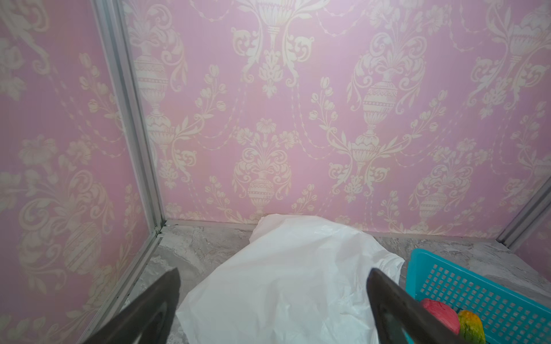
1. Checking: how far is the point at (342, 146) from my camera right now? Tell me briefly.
The camera is 53.4 cm from the point at (342, 146).
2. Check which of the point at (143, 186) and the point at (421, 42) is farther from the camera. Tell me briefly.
The point at (143, 186) is the more distant one.
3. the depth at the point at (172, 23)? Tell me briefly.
Roughly 40.9 cm from the viewpoint.
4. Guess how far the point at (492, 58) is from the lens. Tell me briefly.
44.3 cm.
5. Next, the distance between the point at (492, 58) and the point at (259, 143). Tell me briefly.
Around 57.2 cm.
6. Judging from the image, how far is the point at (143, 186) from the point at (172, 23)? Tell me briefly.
Around 39.1 cm.
